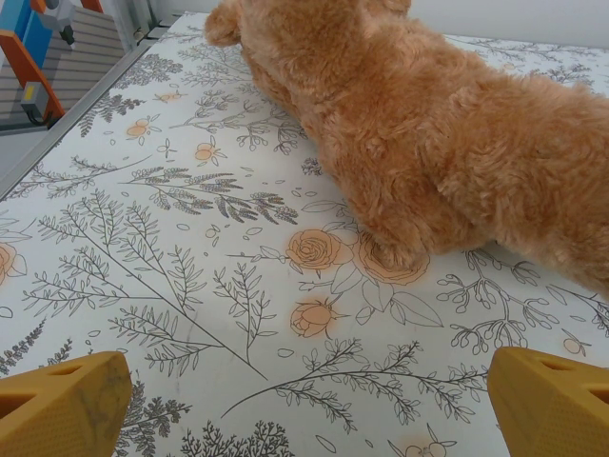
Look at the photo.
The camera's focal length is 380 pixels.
### How far away from the viewer does the teddy bear at pixel 428,143 sit (inches)?
5.4

### If the gripper were to line up with the teddy bear at pixel 428,143, would it shift left or right?
right

### In its own camera frame, must the tool tip rise or drop to point straight at the teddy bear at pixel 428,143?
up

